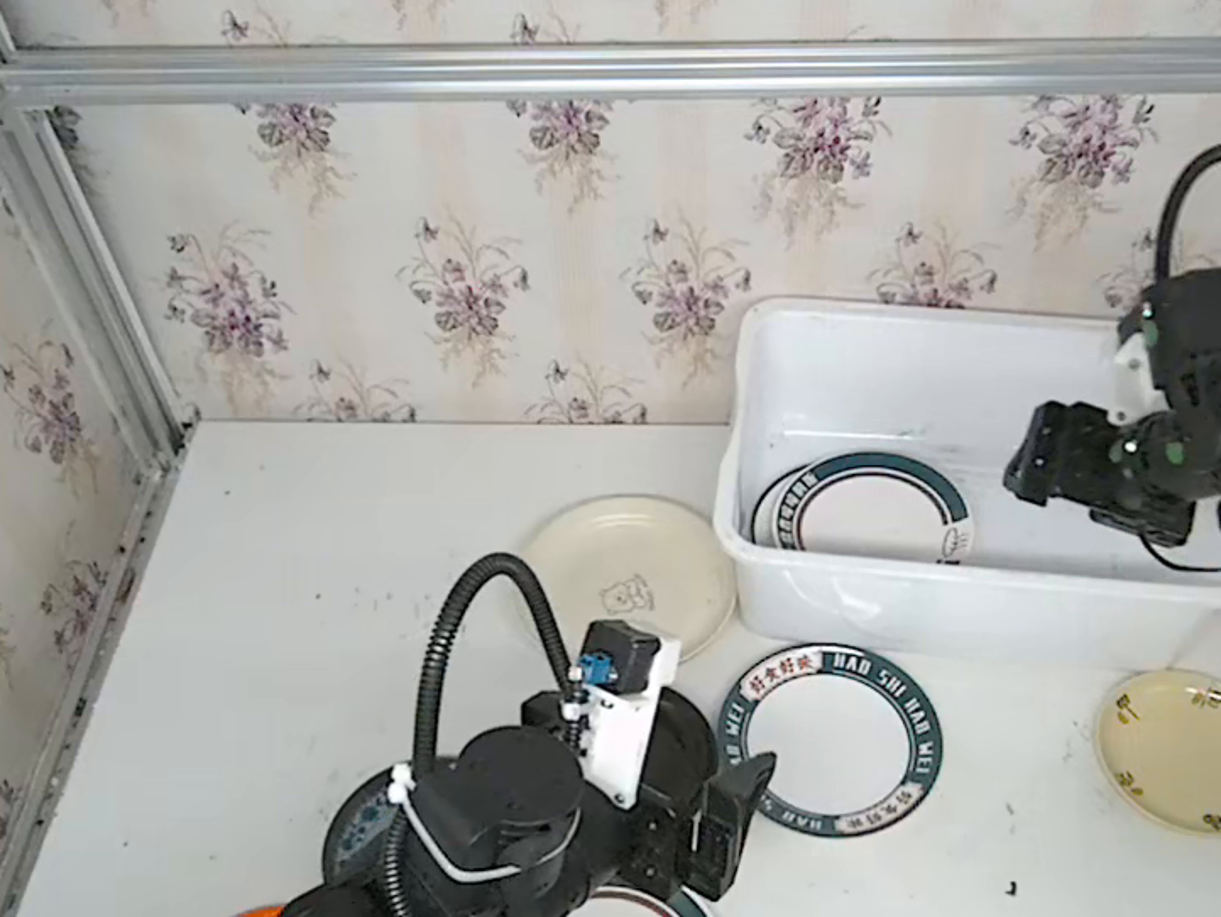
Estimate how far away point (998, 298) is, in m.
1.20
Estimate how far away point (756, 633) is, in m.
1.05
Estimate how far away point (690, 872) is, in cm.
66.3
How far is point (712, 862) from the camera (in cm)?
64.9
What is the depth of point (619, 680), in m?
0.61
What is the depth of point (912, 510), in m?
1.15
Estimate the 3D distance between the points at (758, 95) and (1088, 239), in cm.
33.8
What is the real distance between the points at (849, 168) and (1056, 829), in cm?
59.4
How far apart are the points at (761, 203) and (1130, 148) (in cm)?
32.8
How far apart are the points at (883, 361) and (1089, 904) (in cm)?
50.8
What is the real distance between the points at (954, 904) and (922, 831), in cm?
5.9
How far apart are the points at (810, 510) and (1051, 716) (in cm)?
29.1
